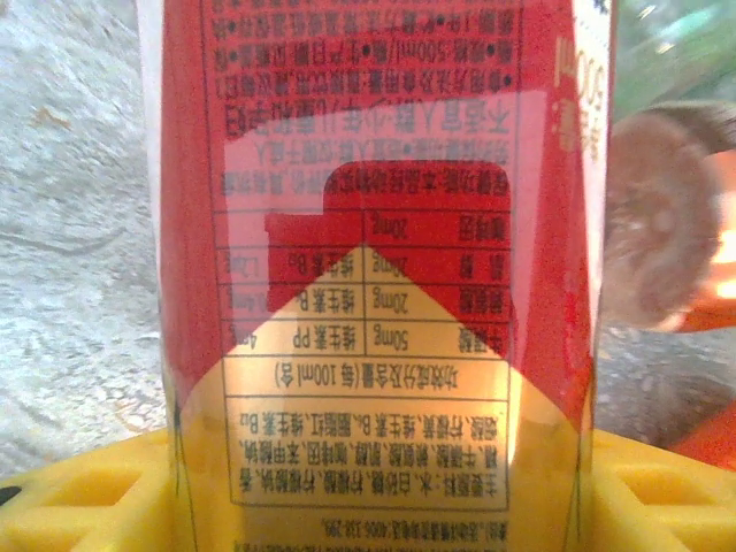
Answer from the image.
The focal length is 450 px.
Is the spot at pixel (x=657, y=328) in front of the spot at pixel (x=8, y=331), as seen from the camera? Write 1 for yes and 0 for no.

1

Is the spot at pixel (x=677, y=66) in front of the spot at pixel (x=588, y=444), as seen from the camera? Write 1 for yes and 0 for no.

0

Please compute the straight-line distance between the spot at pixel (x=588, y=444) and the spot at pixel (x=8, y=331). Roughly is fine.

181 mm

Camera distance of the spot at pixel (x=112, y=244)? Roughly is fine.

156 mm

